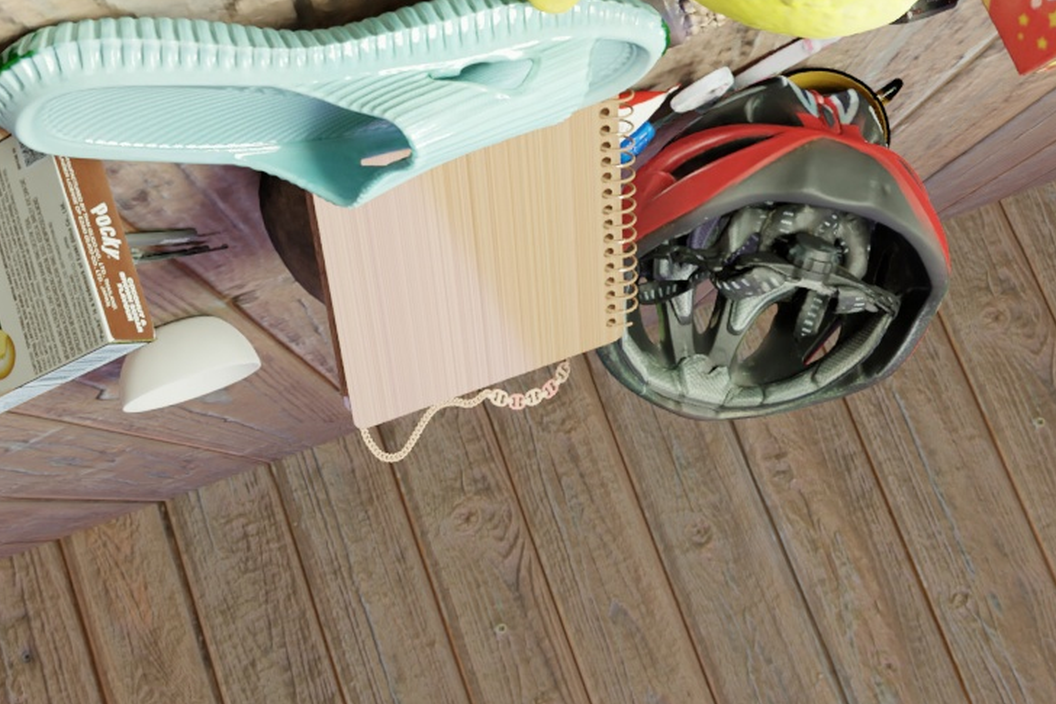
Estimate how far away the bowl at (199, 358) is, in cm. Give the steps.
Opposite edges: (119, 397), (256, 352)
Actual size ≈ 11.6 cm
Size in the image = √((256 − 119)² + (397 − 352)²) = 144 px
Focal length ≈ 1330 px
Distance = focal length × actual size ÷ size in the image = 1330 × 11.6 ÷ 144 = 107.1 cm
